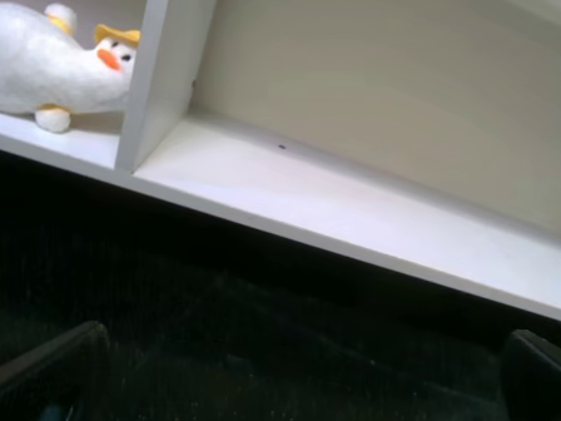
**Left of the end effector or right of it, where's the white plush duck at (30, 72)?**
left

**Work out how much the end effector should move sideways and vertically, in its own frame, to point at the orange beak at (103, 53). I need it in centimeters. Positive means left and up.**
+15.8, +3.0

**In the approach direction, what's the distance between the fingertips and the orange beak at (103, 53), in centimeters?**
25.0

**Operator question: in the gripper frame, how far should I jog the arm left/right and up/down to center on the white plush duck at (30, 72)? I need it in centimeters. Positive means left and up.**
+20.2, +2.1

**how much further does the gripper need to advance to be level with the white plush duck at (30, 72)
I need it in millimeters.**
226

